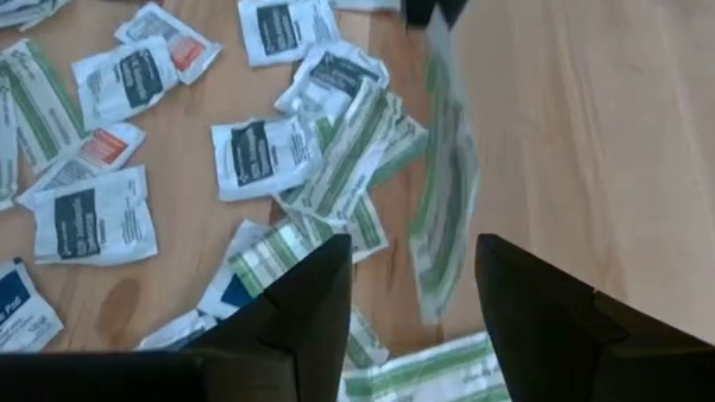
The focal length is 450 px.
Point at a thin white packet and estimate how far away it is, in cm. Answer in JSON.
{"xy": [94, 215], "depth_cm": 22.7}
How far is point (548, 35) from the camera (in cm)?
27.5
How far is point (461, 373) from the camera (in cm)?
20.1
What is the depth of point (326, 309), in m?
0.074
